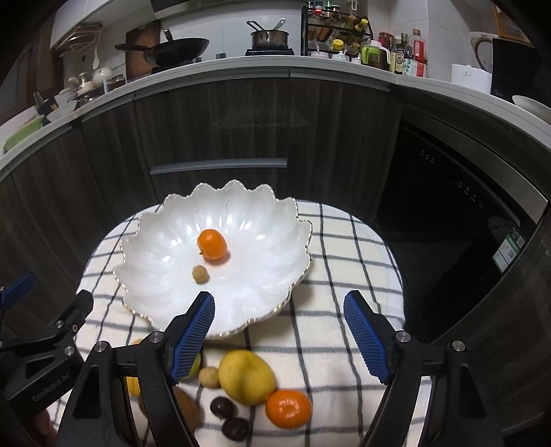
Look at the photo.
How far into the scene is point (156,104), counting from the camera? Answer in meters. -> around 0.581 m
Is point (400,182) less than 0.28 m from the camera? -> no
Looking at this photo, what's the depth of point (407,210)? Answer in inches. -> around 24.6 in
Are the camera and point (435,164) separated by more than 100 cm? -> no
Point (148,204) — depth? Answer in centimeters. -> around 88.8 cm
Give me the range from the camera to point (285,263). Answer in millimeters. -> around 304 mm
